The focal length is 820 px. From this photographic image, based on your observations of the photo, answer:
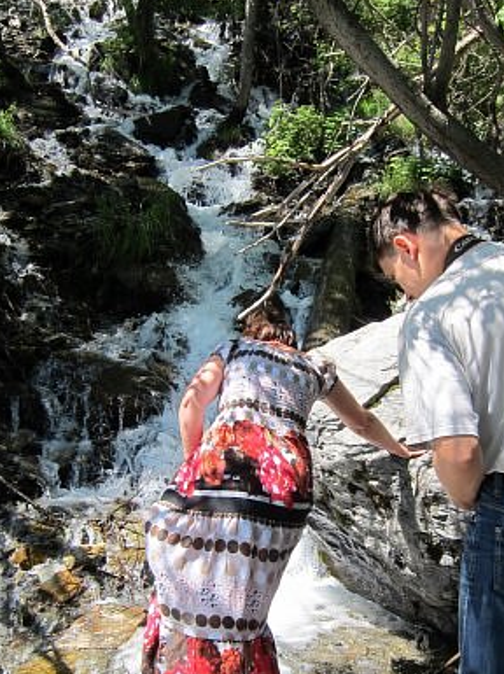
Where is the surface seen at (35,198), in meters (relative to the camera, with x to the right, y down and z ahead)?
(-2.70, -1.72, 10.49)

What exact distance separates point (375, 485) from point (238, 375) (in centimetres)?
139

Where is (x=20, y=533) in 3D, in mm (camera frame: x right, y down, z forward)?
(-1670, 1413, 5855)

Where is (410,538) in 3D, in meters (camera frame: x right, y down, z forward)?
(0.76, 0.96, 3.83)

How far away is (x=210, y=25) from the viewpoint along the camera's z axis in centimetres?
1880

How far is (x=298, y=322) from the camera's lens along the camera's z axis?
9.26 metres

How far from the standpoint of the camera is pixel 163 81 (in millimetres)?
15523

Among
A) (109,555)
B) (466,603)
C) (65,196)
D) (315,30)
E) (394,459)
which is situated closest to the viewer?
(466,603)

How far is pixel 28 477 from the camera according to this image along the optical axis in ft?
21.2

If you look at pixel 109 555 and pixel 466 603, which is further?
pixel 109 555

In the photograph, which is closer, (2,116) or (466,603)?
(466,603)

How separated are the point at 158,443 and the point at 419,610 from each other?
12.0 feet

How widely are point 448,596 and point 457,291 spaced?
86.6 inches

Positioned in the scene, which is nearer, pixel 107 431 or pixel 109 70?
pixel 107 431

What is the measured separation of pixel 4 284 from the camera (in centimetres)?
866

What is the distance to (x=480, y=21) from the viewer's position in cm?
333

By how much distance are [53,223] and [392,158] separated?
4.52 meters

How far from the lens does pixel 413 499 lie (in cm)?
379

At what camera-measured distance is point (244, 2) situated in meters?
15.7

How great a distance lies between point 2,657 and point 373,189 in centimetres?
790

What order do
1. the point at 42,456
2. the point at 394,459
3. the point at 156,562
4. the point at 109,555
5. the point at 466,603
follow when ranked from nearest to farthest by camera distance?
1. the point at 466,603
2. the point at 156,562
3. the point at 394,459
4. the point at 109,555
5. the point at 42,456

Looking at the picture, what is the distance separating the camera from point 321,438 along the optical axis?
4.27 m

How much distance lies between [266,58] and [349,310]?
31.6 feet
